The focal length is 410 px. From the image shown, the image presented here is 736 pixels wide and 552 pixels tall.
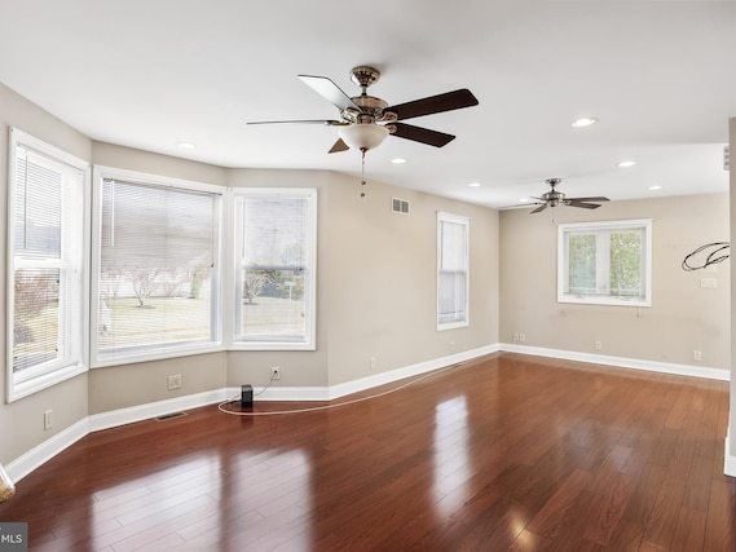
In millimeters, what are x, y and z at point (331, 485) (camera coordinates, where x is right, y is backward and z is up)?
(-246, -2714, -1399)

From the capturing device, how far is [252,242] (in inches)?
175

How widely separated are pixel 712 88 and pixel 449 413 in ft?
10.8

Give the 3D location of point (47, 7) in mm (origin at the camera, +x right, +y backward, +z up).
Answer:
(-1405, -1729, 1177)

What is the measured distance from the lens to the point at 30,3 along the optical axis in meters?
1.70

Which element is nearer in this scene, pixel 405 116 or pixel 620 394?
pixel 405 116

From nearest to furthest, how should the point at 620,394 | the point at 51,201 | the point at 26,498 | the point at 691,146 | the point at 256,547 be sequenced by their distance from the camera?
the point at 256,547 → the point at 26,498 → the point at 51,201 → the point at 691,146 → the point at 620,394

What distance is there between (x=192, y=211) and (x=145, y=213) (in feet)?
1.50

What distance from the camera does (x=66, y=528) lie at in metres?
2.17

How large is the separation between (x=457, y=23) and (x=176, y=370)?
3.81 meters

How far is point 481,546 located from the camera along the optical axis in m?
2.14

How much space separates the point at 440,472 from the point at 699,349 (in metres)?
5.09

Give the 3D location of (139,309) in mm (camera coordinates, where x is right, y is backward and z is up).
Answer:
(-2196, -3819, -323)

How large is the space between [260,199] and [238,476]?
2812 millimetres

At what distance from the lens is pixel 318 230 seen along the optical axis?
14.8ft

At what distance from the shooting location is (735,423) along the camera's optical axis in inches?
118

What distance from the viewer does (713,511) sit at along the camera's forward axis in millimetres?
2546

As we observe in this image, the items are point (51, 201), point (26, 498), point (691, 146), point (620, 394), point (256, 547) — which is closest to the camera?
point (256, 547)

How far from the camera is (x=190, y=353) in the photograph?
4100mm

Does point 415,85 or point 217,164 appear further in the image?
point 217,164

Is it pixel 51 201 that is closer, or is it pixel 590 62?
pixel 590 62

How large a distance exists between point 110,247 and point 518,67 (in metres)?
3.56

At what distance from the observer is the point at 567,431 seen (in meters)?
3.78
